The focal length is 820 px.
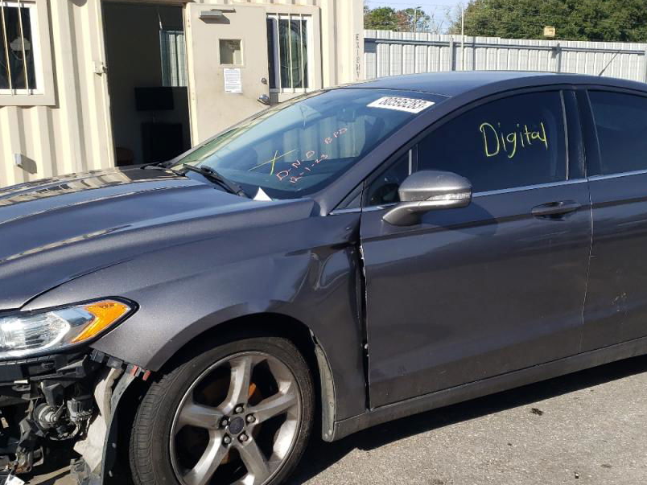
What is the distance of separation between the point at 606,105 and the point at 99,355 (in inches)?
110

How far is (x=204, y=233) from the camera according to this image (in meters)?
3.10

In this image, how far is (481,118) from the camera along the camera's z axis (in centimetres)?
376

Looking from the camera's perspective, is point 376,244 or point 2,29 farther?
point 2,29

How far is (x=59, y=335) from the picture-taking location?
276cm

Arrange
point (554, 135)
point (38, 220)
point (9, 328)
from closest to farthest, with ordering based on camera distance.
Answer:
1. point (9, 328)
2. point (38, 220)
3. point (554, 135)

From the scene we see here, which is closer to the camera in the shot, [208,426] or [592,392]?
[208,426]

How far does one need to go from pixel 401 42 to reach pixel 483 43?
6.23 ft

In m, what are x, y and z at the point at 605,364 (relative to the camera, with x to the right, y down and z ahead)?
(1.73, 0.75, 4.91)

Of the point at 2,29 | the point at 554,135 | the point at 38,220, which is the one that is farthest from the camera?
the point at 2,29

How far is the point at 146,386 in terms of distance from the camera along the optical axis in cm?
293

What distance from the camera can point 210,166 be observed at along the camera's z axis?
4140 mm

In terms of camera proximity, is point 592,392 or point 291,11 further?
point 291,11

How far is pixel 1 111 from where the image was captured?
9545 millimetres

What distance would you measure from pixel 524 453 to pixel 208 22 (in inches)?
313

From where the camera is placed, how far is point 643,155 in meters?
4.20

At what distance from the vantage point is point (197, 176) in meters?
4.02

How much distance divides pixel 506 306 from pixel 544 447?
71 cm

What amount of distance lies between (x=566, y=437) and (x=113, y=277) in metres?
2.29

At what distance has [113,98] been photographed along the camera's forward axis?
556 inches

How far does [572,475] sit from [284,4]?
28.5 ft

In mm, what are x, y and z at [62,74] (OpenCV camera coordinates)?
(-3001, -1929, 9820)

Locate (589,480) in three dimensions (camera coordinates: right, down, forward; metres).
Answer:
(1.15, 1.03, 3.46)
